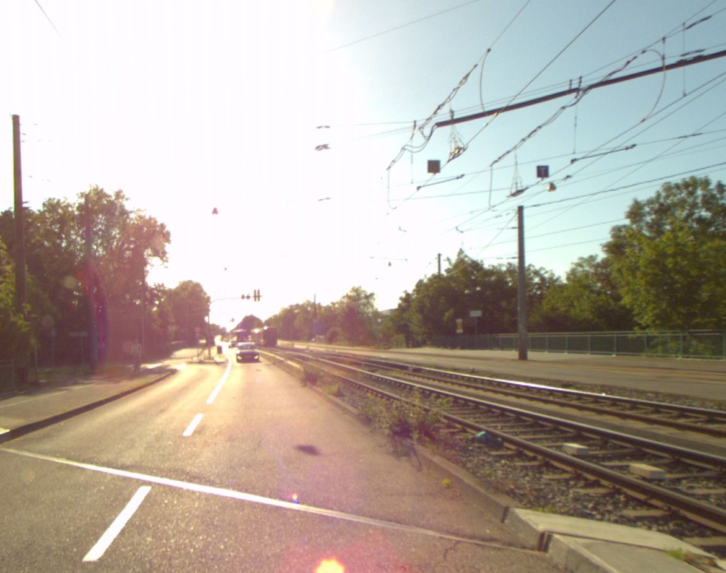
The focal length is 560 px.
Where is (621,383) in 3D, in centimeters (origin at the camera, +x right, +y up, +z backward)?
(786, -322, -1966)

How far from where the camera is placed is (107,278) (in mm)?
52230

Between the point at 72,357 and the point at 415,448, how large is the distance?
170 ft

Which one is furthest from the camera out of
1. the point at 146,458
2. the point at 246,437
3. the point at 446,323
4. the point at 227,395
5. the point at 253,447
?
the point at 446,323

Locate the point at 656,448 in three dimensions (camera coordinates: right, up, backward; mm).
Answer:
(3926, -2293, -8587)

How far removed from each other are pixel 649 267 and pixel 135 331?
4431cm

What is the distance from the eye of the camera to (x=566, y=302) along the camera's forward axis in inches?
2343

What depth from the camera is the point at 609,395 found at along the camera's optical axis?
51.6 feet

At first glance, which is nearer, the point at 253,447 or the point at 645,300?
the point at 253,447

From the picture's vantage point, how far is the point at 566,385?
1812 centimetres

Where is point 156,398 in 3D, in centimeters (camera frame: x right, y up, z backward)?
(-689, -367, -1741)

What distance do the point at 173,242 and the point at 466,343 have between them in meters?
32.6

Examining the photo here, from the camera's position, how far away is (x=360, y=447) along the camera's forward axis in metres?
8.98

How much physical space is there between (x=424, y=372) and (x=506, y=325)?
4068 cm

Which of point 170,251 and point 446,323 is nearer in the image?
point 446,323

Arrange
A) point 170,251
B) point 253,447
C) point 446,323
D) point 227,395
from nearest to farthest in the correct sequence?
point 253,447 → point 227,395 → point 446,323 → point 170,251

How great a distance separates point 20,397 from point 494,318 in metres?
50.3

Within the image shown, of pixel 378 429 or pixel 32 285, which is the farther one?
pixel 32 285

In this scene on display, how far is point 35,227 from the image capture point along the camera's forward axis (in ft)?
182

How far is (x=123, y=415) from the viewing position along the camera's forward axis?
13.3m

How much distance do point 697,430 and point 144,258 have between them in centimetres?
5217

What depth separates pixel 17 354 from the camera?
64.5 ft

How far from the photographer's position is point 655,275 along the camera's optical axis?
31050mm
